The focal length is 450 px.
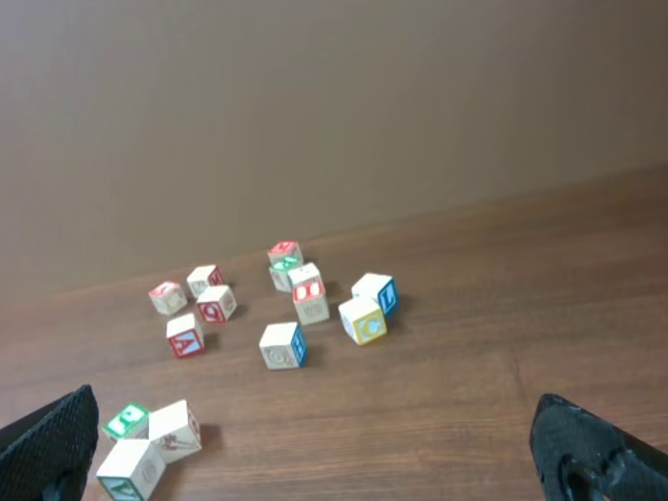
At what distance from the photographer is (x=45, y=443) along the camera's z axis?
7.5 centimetres

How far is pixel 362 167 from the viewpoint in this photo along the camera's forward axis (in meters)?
0.598

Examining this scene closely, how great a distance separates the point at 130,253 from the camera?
0.677 meters

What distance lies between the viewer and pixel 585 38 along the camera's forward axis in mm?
516

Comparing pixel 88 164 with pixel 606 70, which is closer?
pixel 606 70

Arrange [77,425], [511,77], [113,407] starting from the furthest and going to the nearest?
[511,77] > [113,407] > [77,425]

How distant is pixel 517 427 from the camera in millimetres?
294

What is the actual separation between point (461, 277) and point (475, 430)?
0.190 meters

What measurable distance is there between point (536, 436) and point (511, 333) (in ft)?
0.973

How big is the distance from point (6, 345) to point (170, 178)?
0.317 metres

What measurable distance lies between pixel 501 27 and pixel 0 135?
0.663m

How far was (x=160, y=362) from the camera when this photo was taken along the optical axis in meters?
0.461

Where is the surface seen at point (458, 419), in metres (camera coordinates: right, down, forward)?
(0.085, 0.115, 0.311)

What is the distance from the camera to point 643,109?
0.548m

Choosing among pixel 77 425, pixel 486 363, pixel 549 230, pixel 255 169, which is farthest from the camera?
pixel 255 169

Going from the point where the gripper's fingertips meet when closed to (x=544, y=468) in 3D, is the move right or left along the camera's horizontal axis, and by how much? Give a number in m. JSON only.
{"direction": "right", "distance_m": 0.046}

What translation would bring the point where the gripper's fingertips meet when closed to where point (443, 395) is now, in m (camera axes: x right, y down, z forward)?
(0.083, 0.071, 0.237)

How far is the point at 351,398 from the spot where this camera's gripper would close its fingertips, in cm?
27.1

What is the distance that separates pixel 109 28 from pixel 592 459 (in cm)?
63.3

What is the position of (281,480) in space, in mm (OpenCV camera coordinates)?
(-35, 154, 300)

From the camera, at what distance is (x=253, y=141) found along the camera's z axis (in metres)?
0.589

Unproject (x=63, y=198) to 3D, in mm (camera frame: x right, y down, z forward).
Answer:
(-396, -76, 640)

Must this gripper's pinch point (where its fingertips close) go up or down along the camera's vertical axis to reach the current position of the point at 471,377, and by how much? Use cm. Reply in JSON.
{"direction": "down", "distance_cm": 6.1}

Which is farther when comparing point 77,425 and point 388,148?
point 388,148

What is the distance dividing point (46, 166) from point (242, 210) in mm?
286

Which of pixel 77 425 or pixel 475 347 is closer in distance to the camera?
pixel 77 425

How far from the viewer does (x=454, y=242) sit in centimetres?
52.9
